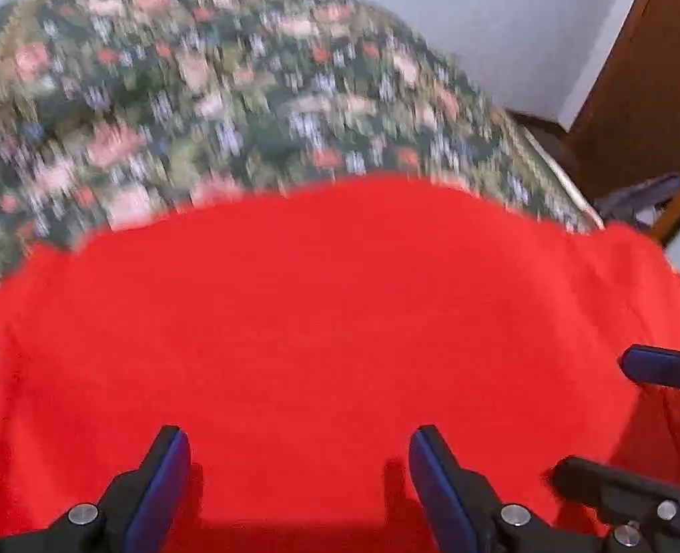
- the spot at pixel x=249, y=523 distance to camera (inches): 4.9
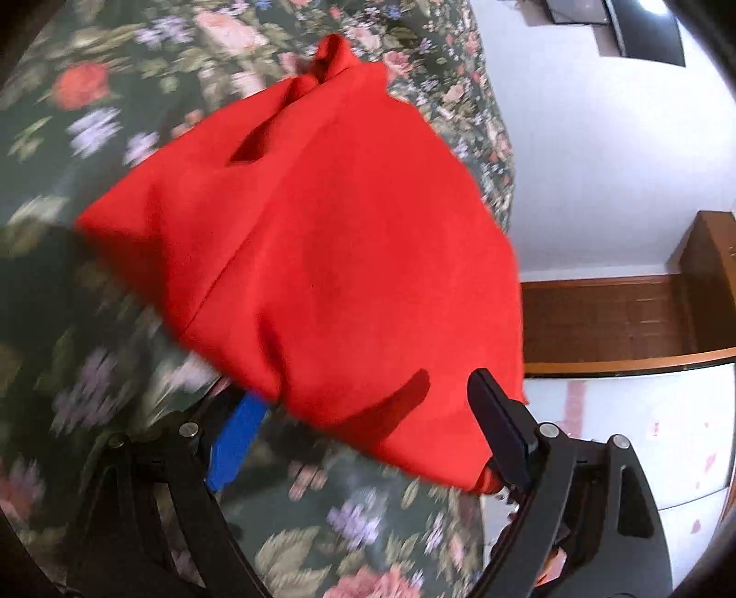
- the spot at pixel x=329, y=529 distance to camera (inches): 3.8
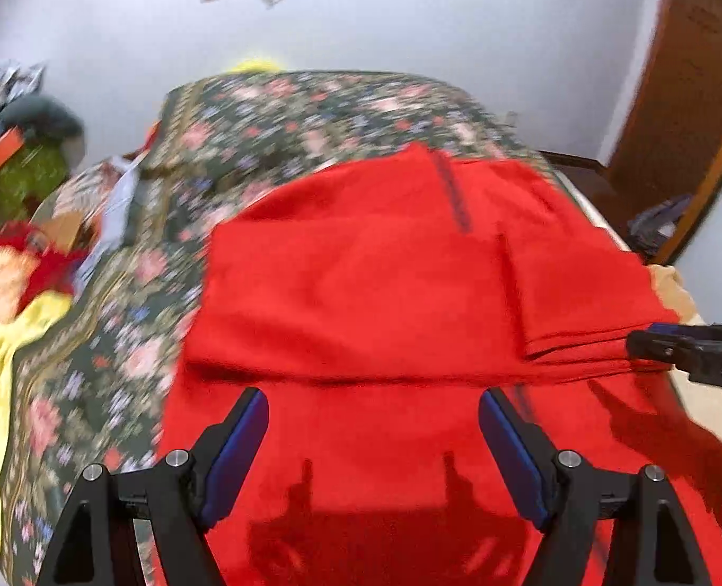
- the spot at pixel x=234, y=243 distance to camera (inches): 13.2
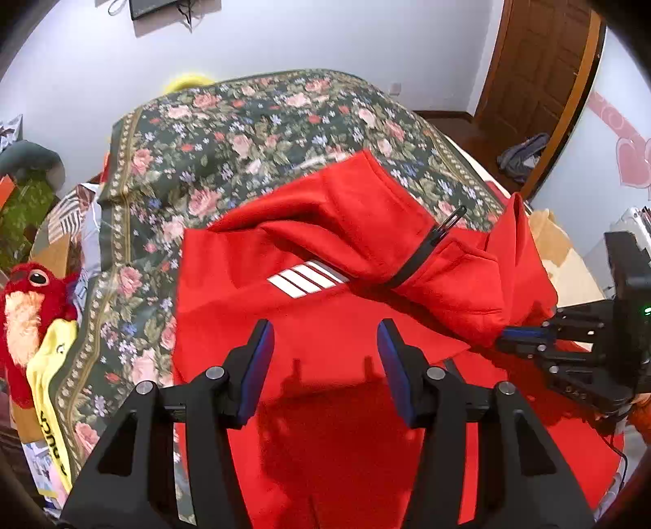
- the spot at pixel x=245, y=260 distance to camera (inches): 10.6
